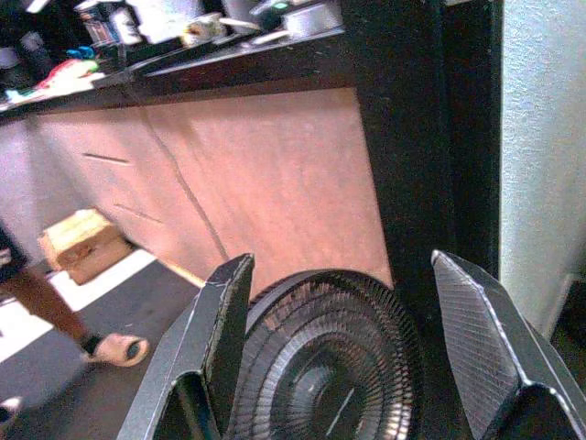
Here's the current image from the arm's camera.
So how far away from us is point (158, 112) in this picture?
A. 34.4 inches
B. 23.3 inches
A. 34.4 inches
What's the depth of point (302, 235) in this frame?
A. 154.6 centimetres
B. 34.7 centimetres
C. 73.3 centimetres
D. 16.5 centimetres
C. 73.3 centimetres
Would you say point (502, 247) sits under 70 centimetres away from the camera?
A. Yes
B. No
A. Yes
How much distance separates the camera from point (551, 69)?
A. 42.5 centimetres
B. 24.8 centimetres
A. 42.5 centimetres
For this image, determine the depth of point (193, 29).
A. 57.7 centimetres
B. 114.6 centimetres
B. 114.6 centimetres
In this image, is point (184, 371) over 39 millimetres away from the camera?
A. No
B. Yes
B. Yes
